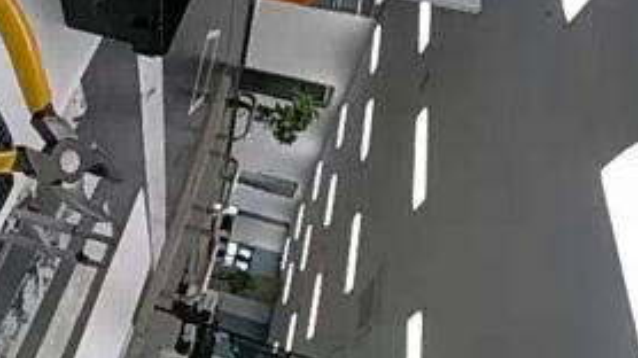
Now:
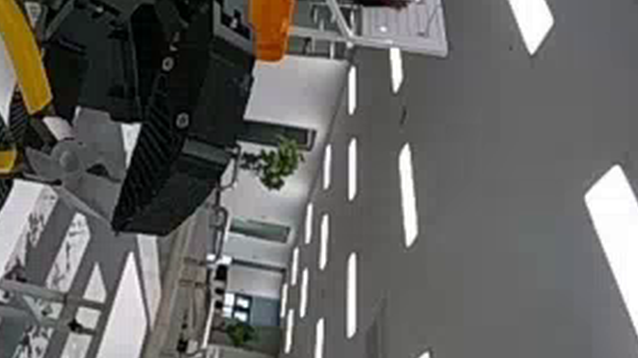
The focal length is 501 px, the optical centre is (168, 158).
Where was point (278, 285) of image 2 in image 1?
[281, 239]
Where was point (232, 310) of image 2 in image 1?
[234, 260]
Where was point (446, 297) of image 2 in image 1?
[446, 261]
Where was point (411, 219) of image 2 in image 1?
[421, 183]
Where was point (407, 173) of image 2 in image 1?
[422, 137]
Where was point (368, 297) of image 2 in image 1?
[368, 256]
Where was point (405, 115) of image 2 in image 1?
[427, 79]
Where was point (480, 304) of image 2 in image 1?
[479, 270]
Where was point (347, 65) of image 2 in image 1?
[373, 22]
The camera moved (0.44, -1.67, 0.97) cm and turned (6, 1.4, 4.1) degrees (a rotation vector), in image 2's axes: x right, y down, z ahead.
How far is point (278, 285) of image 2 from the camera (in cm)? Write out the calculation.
Match in image 1: (281, 239)
Lens distortion: small
Corrected for the turn = (281, 239) rotated by (-6, -1.4, -4.1) degrees = (278, 285)
Parallax in x = 278 - 278 = 0 px, too small to triangulate
Depth by eye ≈ 993.4 cm
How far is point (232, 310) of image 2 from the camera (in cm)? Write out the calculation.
Match in image 1: (234, 260)
Lens distortion: small
Corrected for the turn = (234, 260) rotated by (-6, -1.4, -4.1) degrees = (232, 311)
Parallax in y = 311 - 310 = 1 px, too small to triangulate
Depth by eye ≈ 1045.8 cm
